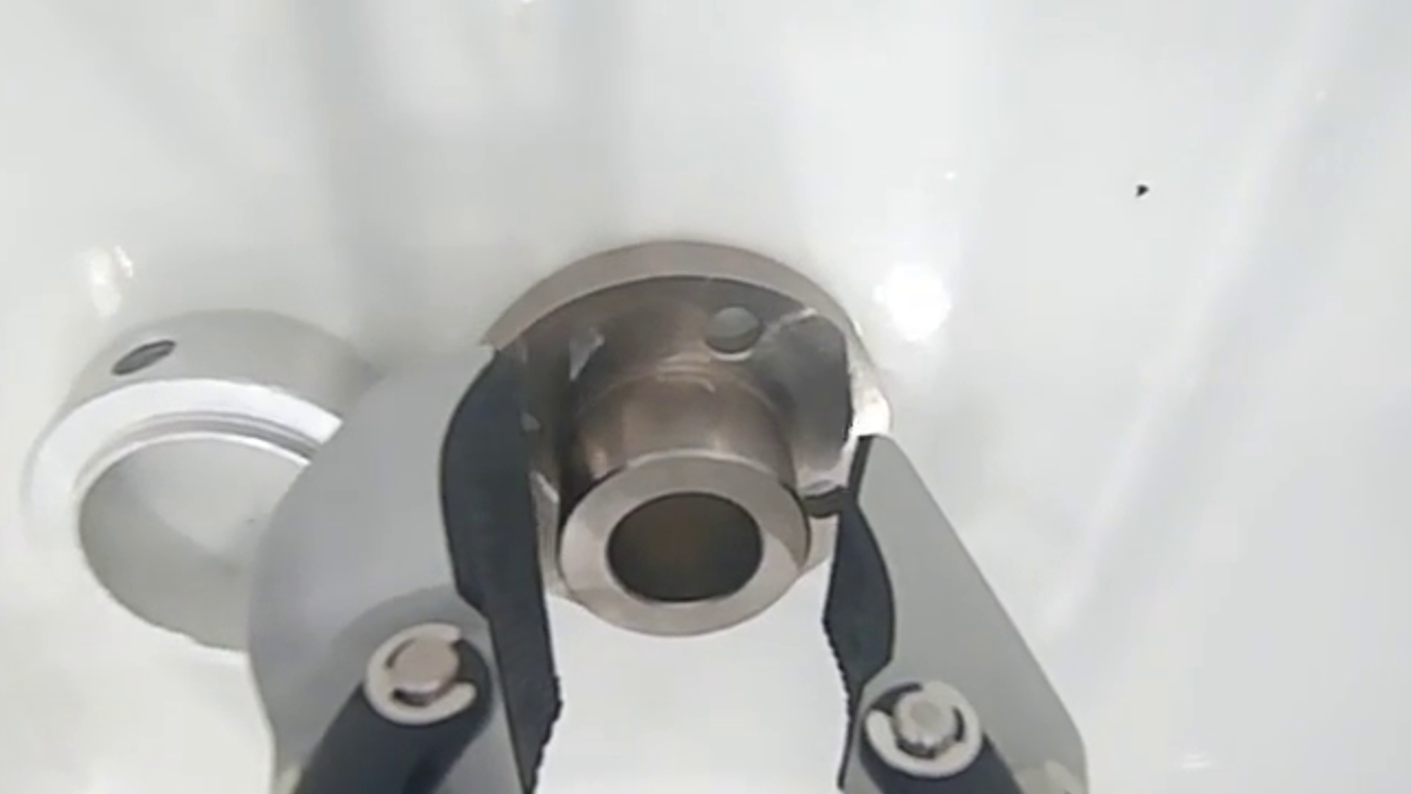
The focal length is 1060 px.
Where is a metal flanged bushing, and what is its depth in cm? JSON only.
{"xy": [704, 394], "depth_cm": 12.8}
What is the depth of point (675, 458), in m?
0.124
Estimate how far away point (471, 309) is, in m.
0.130
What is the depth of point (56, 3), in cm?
10.4
